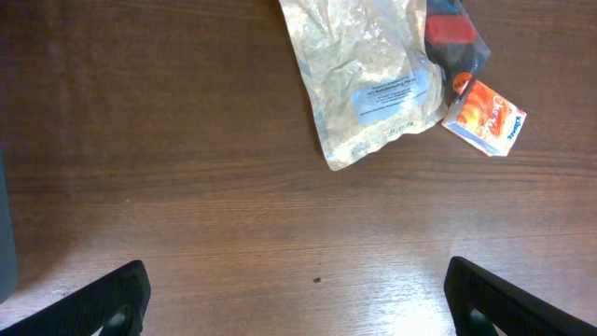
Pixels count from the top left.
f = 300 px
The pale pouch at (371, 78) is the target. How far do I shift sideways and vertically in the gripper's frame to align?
7 cm right, then 2 cm up
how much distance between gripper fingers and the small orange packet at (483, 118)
30 cm
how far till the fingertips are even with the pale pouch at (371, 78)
22 cm
